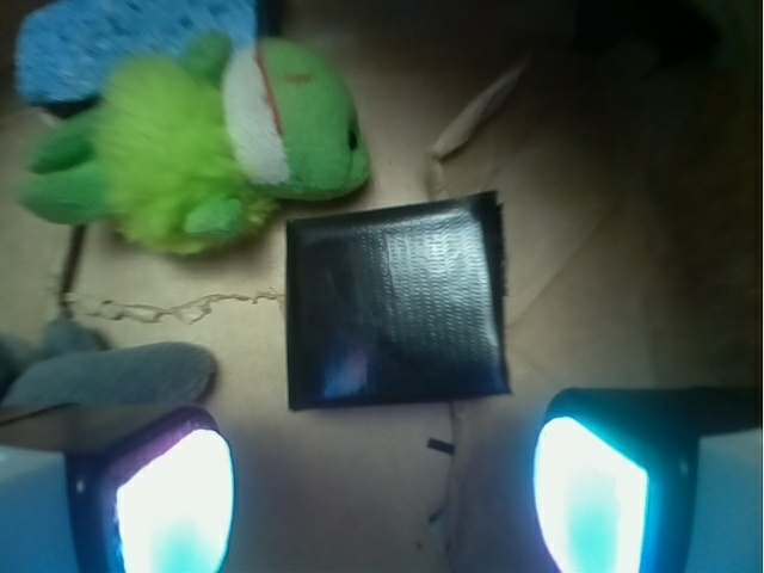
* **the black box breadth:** 4.5 cm
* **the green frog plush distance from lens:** 8.1 cm
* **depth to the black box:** 8.0 cm
